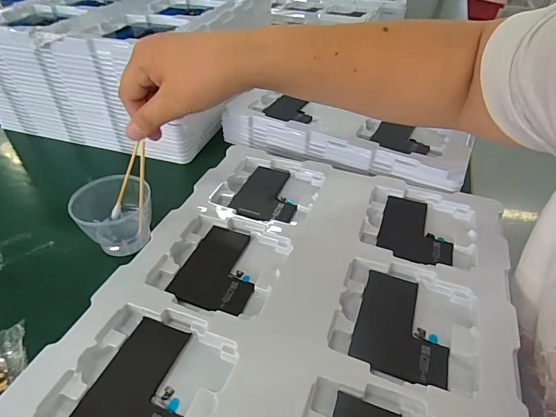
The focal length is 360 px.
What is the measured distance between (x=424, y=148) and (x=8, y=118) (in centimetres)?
51.7

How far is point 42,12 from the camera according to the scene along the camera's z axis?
1.543 feet

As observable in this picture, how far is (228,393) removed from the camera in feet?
0.688

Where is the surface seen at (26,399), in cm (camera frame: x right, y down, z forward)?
(-14.3, 10.8, 20.7)

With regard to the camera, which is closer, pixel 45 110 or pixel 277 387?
pixel 277 387

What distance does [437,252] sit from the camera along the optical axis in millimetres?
301

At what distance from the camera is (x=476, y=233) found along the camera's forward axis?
1.014ft

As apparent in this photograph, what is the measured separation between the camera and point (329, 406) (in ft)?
0.704

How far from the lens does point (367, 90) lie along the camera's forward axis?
0.951ft

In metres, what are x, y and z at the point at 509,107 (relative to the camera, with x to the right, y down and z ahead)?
(0.166, -0.072, 0.261)

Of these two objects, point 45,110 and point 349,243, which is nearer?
point 349,243

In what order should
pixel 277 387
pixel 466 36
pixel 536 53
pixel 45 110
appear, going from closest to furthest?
pixel 277 387, pixel 536 53, pixel 466 36, pixel 45 110

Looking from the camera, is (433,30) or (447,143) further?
(447,143)

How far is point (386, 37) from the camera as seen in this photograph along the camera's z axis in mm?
277

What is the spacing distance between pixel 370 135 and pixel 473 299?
215 mm

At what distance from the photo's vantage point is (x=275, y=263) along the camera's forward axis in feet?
0.965

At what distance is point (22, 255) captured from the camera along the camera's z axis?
320 millimetres

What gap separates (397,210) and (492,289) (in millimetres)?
108

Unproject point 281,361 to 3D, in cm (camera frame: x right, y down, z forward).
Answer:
(0.2, 9.4, 22.5)

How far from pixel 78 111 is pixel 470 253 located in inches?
17.43

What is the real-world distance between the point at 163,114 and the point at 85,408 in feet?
0.659

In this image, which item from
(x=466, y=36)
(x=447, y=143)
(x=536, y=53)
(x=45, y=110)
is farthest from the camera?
(x=45, y=110)

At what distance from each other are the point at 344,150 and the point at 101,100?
277 millimetres
